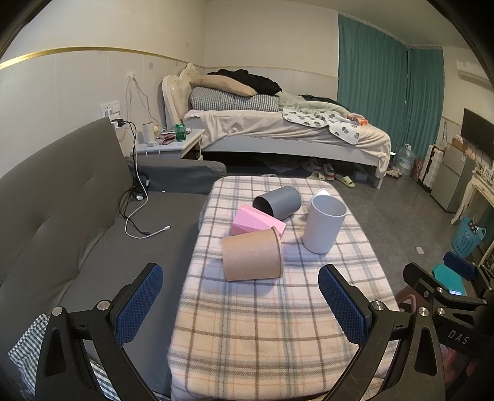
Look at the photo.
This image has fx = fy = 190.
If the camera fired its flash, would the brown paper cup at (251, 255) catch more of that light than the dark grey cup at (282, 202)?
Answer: Yes.
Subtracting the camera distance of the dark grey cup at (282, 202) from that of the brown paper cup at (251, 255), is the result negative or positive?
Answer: Negative.
